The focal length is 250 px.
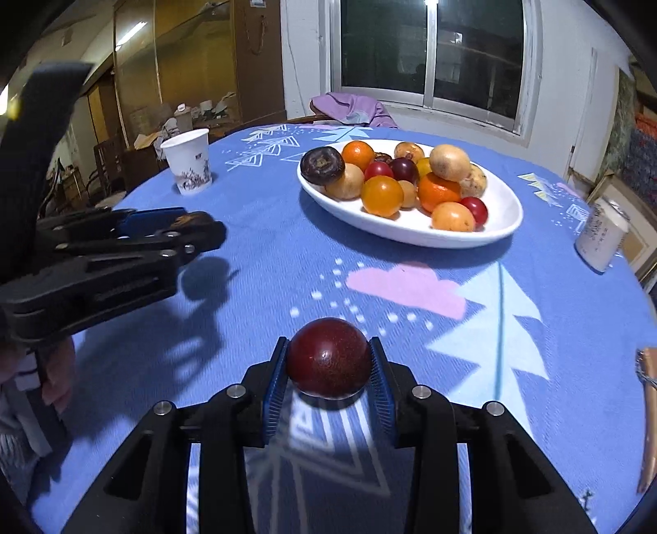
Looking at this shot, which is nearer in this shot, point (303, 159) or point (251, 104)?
point (303, 159)

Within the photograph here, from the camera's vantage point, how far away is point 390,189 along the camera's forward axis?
8.05 inches

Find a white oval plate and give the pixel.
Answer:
[499, 224]

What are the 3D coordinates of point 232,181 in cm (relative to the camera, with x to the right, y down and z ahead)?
(-14.0, -14.1, 32.4)

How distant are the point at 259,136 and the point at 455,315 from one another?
0.530m

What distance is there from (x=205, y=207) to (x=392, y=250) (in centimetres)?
22.4

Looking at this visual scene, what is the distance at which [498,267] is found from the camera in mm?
193

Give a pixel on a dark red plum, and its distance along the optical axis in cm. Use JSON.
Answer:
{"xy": [329, 357], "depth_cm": 10.0}

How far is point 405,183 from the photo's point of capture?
226mm

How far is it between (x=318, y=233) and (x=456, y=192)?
0.450ft

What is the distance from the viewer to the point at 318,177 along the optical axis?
8.53 inches

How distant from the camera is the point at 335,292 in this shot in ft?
0.583

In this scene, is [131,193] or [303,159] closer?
[303,159]

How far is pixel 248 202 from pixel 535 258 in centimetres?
32.8

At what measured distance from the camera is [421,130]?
110.2 centimetres

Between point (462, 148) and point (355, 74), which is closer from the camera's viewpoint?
point (462, 148)

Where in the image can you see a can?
(600, 240)

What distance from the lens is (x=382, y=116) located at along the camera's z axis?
0.886 metres

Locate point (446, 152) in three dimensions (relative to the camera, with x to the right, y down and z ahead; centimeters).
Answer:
(10.4, -11.5, 19.0)

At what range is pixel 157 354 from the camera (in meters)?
0.139
